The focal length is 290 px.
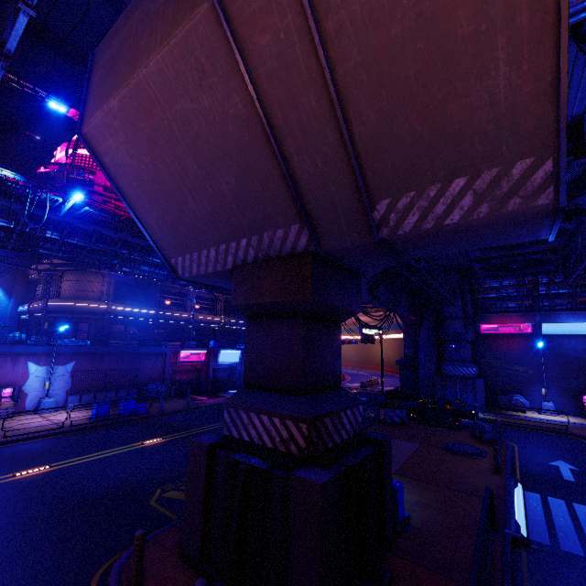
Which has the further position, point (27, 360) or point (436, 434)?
point (27, 360)

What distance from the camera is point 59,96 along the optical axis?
1708 centimetres

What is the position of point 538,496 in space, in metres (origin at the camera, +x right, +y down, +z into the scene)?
(9.37, 7.77, 11.17)

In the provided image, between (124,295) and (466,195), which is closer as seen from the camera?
(466,195)

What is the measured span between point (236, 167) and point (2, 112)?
22.3 m

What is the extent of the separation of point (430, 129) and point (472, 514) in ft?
37.6

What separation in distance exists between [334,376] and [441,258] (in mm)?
20208

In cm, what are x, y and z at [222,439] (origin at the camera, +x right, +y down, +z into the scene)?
(-184, 386, 770)

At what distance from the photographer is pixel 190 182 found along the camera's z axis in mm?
7441

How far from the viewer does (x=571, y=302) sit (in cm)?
2545

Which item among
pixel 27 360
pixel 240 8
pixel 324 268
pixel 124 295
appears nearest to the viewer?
pixel 240 8

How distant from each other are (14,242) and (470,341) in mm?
36298

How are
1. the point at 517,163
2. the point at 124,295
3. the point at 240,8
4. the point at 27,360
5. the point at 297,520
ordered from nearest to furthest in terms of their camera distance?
the point at 517,163, the point at 240,8, the point at 297,520, the point at 27,360, the point at 124,295

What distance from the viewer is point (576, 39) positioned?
19.8ft

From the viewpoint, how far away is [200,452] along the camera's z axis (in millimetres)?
7387

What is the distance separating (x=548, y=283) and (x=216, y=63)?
31023mm

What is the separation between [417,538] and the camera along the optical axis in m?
8.16

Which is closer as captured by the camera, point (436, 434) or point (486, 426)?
point (486, 426)

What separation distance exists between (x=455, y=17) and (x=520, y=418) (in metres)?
28.7

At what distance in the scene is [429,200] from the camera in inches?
206

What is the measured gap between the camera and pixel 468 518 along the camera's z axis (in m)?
9.22

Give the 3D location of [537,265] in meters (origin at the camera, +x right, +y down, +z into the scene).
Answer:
(18.84, -2.09, 22.62)

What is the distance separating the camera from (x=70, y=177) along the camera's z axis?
27.2m
